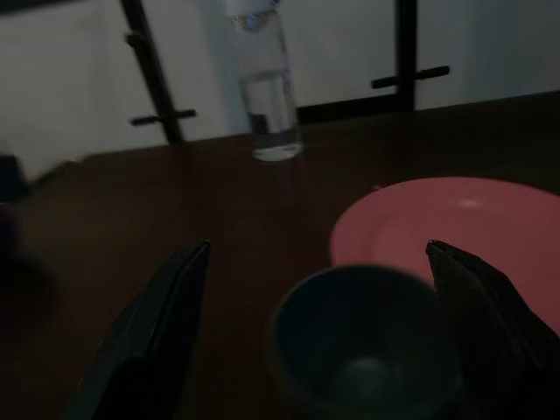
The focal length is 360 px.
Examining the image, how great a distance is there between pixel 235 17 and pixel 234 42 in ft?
0.098

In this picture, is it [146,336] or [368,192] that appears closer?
[146,336]

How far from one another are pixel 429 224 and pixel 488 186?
0.070m

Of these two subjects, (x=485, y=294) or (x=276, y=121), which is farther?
(x=276, y=121)

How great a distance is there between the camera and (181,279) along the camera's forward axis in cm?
8.2

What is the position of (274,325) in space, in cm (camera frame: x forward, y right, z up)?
(16.6, -0.2, -5.6)

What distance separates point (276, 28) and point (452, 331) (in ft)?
1.357

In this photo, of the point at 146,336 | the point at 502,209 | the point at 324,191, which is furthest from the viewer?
the point at 324,191

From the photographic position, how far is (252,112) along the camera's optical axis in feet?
1.594

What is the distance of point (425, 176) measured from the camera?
0.400 m

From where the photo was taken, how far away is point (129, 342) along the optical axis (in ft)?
0.215

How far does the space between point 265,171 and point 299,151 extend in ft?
0.221

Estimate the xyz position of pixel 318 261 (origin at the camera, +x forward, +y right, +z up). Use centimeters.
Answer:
(30.2, 3.3, -4.7)

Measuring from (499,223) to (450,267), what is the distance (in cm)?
24.4

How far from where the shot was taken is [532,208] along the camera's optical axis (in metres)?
0.295

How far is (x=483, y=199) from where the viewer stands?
32.4cm

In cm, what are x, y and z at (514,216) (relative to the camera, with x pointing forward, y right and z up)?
(29.6, 19.7, -0.9)

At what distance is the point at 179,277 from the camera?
82 mm

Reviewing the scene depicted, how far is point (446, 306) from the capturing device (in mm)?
97

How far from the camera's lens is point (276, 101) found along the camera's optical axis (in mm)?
468

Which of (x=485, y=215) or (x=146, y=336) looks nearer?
(x=146, y=336)

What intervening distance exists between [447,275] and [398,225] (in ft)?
0.771

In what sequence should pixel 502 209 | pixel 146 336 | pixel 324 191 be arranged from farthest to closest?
pixel 324 191 > pixel 502 209 > pixel 146 336
